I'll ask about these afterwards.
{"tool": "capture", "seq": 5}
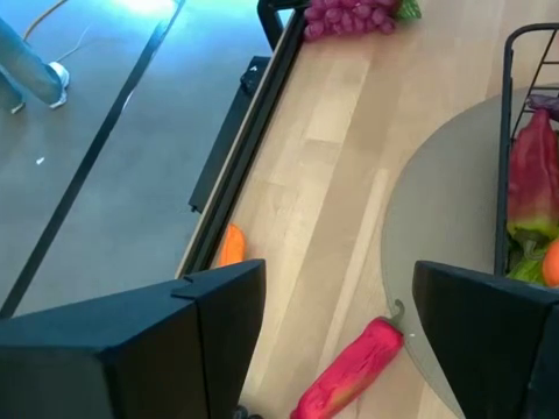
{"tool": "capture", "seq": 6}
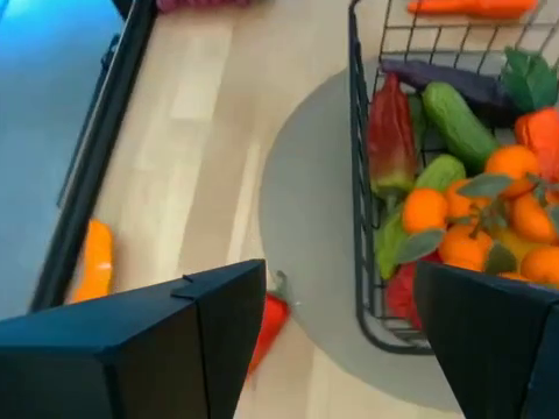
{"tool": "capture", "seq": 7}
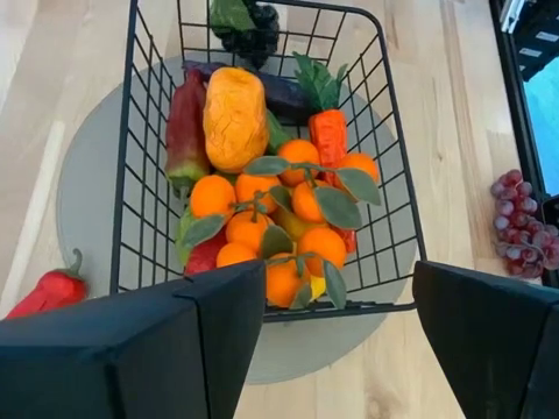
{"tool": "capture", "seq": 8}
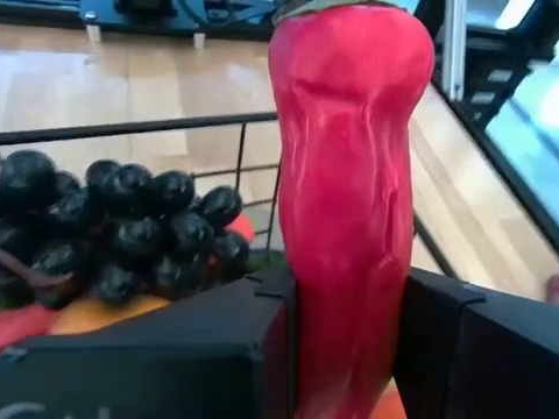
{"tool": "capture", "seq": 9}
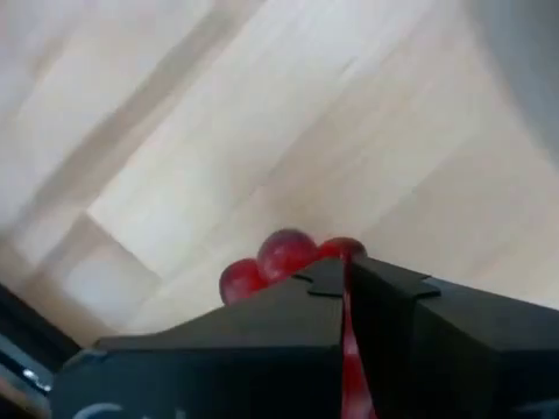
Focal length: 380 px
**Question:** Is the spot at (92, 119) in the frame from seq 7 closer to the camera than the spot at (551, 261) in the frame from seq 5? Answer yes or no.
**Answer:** No.

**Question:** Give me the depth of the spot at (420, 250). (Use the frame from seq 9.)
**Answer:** 16.1 cm.

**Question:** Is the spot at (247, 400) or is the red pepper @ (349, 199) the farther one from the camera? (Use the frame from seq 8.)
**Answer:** The red pepper @ (349, 199).

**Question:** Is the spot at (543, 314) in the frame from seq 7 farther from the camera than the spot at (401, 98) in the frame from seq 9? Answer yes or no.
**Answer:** No.

